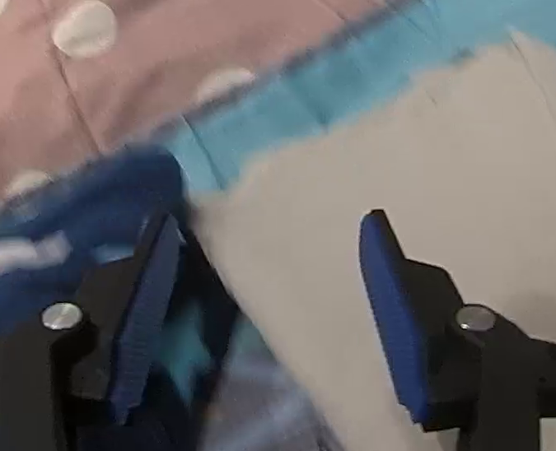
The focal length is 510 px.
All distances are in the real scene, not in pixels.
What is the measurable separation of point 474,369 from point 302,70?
384 mm

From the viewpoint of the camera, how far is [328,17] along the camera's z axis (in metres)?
0.449

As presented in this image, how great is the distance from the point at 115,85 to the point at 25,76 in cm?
10.3

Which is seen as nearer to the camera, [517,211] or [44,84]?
[517,211]

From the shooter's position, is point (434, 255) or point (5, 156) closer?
point (434, 255)

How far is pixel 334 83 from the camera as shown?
409mm

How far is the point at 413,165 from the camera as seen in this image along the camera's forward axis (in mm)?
268

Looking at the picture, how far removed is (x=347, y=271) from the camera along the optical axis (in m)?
0.236

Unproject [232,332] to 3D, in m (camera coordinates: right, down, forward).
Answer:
(-0.022, 0.055, 0.253)

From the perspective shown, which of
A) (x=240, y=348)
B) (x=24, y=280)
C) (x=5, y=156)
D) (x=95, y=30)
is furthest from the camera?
(x=95, y=30)

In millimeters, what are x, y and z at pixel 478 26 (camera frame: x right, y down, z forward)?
(172, -160, 380)

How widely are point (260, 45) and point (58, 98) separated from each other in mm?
194

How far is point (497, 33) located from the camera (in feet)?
1.196

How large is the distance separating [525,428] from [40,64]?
49.7 cm

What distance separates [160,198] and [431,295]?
0.608 feet

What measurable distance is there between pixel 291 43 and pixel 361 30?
66 millimetres

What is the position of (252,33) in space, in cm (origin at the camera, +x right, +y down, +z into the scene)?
(-2.4, -18.0, 45.3)

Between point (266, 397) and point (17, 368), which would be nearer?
point (17, 368)

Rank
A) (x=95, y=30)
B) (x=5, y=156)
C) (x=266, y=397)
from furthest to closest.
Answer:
(x=95, y=30)
(x=5, y=156)
(x=266, y=397)

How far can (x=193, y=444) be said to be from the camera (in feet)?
0.671

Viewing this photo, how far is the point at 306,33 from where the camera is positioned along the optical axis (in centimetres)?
44.5

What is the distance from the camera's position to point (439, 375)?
0.242 feet

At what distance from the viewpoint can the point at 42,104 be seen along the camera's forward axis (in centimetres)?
41.9
